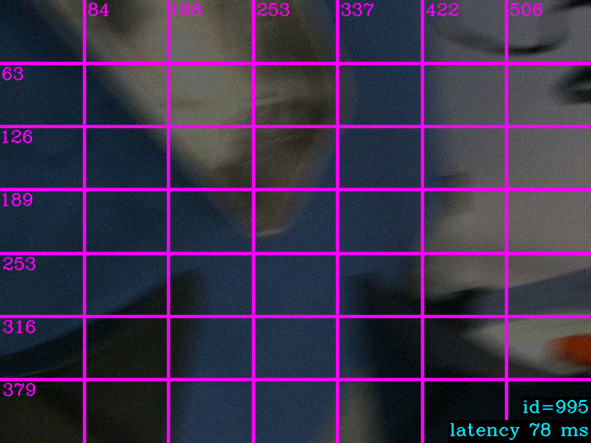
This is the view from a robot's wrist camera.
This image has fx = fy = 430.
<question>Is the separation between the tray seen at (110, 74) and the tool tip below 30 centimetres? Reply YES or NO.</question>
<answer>YES</answer>
